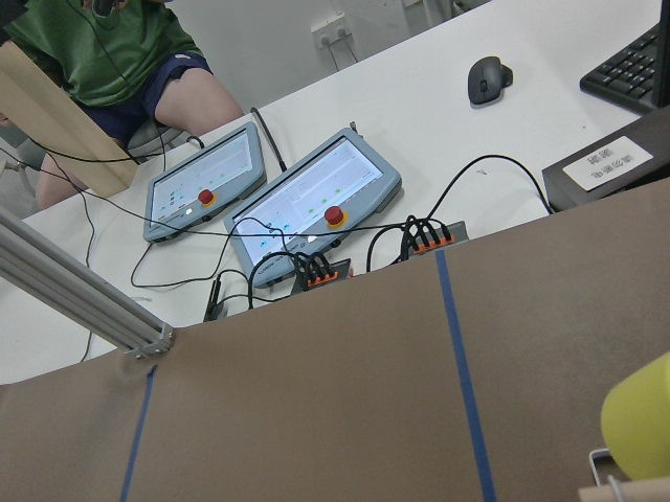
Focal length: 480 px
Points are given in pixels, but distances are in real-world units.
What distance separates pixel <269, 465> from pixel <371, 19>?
2.170 metres.
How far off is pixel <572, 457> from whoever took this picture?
0.368 metres.
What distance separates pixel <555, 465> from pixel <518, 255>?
0.203 metres.
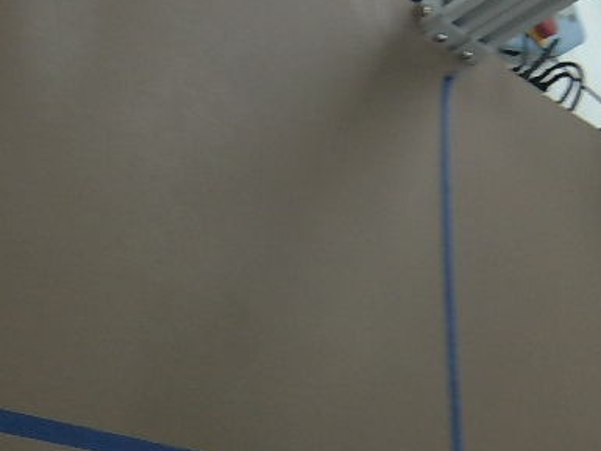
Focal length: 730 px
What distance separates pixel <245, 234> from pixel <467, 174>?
0.237 metres.
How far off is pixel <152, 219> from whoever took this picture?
0.396 metres.
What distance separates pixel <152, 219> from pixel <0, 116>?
0.096 metres.
